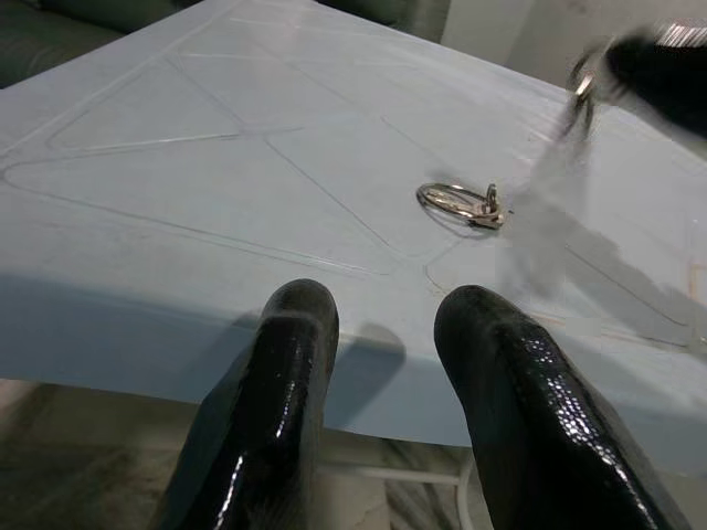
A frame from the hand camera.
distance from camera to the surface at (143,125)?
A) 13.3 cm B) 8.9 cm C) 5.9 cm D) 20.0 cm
D) 20.0 cm
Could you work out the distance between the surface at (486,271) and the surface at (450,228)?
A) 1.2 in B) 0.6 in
A) 1.2 in
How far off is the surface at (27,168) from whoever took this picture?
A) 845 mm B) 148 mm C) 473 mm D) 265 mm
B) 148 mm
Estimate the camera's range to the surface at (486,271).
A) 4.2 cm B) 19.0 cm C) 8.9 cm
B) 19.0 cm
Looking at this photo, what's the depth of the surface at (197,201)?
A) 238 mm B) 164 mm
B) 164 mm
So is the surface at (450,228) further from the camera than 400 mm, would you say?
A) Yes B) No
B) No
